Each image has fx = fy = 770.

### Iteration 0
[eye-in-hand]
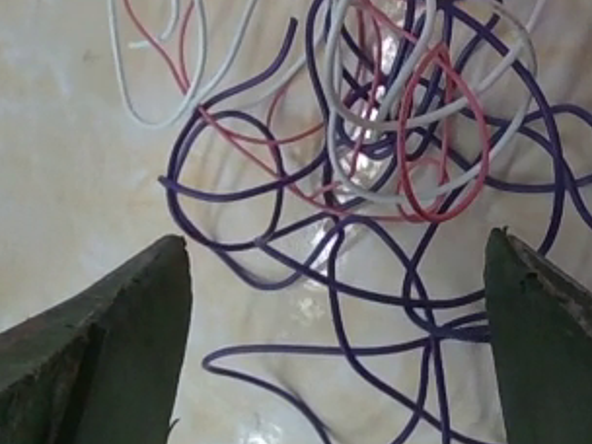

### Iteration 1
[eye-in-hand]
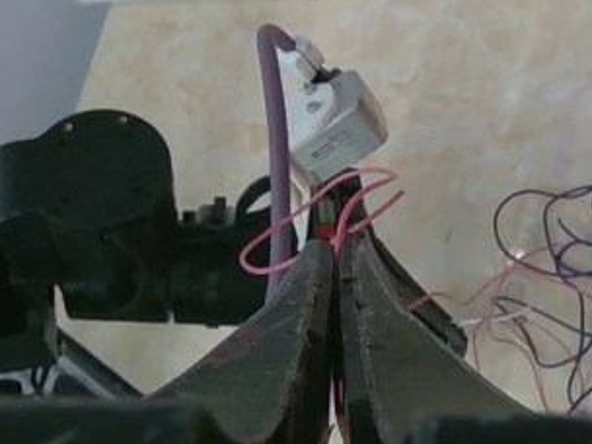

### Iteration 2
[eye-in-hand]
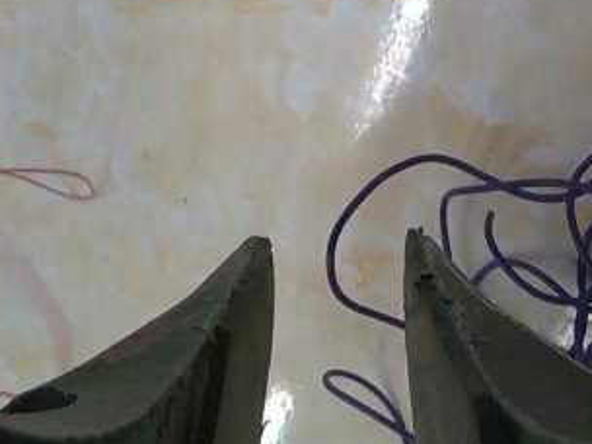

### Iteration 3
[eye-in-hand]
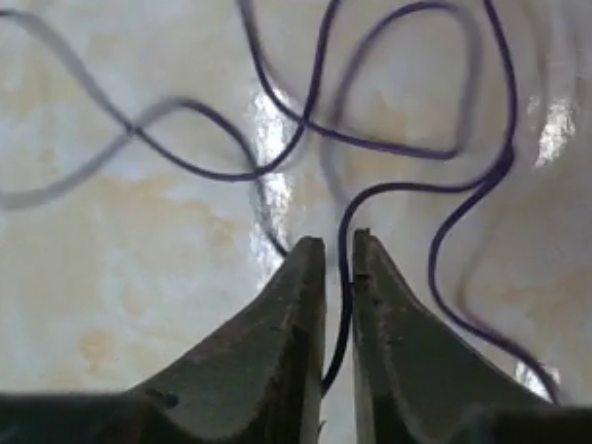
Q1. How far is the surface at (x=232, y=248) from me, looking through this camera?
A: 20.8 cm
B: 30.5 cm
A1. A

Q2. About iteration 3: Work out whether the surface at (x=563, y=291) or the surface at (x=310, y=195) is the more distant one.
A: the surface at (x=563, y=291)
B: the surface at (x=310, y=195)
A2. B

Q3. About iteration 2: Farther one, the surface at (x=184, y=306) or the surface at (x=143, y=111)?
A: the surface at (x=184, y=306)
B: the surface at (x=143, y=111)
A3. B

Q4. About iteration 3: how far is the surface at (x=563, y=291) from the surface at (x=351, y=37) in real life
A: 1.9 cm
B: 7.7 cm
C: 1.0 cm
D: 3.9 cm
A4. B

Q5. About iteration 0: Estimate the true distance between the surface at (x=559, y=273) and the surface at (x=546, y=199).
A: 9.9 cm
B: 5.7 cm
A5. B

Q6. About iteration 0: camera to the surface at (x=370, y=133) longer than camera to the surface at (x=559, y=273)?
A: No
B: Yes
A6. B

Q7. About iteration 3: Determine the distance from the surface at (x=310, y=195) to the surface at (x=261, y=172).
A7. 1.5 cm

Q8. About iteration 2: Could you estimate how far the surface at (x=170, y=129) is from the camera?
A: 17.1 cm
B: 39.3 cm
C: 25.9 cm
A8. C

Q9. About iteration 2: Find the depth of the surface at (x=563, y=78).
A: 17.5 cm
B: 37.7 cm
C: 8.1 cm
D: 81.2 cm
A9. A

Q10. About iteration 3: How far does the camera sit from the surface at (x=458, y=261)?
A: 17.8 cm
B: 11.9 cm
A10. A

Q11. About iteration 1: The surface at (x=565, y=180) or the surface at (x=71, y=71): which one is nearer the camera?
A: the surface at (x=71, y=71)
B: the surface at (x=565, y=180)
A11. B

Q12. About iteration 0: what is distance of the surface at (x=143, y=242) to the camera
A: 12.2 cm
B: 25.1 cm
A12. B

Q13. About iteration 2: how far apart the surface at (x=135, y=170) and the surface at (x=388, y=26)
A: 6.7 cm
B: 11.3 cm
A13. B

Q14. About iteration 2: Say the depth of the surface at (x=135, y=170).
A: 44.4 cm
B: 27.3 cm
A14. B

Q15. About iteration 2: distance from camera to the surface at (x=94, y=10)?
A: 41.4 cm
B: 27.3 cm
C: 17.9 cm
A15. B

